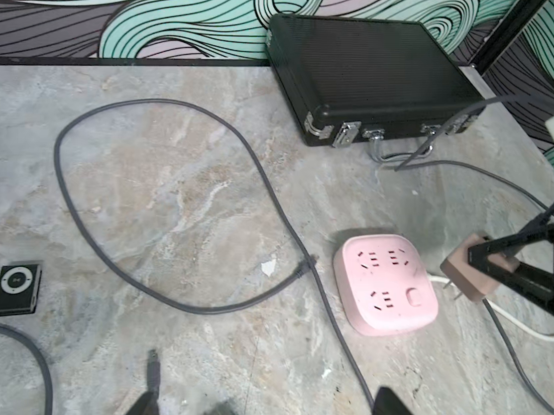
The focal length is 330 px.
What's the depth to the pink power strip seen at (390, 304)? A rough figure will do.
34 centimetres

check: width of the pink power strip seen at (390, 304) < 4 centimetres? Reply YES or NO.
NO

